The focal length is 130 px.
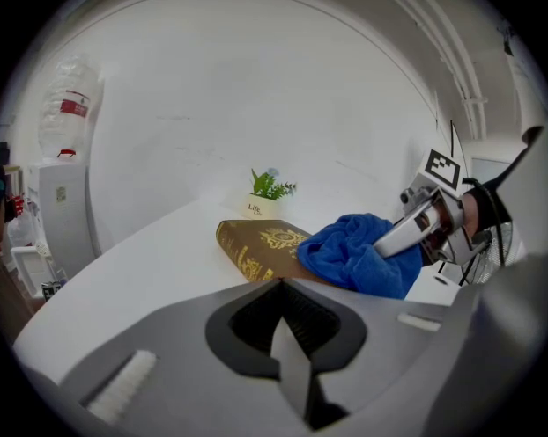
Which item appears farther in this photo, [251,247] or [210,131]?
[210,131]

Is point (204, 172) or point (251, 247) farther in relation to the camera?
point (204, 172)

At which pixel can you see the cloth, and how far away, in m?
(357, 254), 0.132 m

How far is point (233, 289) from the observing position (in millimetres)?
84

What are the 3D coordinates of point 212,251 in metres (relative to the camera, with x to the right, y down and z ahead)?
(-0.104, 0.058, 0.212)

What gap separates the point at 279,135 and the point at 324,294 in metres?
0.537

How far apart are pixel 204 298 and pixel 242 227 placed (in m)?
0.149

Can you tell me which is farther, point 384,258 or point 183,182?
point 183,182

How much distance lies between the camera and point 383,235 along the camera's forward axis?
133mm

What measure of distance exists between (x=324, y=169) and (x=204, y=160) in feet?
1.621

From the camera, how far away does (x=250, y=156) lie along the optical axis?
46.6cm

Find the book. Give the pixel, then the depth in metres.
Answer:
[255,244], 0.169 metres

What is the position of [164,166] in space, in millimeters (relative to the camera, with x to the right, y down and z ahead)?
(-423, -197, 404)

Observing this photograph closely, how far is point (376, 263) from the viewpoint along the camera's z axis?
108 millimetres

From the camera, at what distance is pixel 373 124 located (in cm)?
52.0

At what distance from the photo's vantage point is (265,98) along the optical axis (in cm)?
40.5

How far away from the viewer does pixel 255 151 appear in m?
0.464

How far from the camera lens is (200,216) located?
332 millimetres

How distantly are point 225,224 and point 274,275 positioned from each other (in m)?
0.119
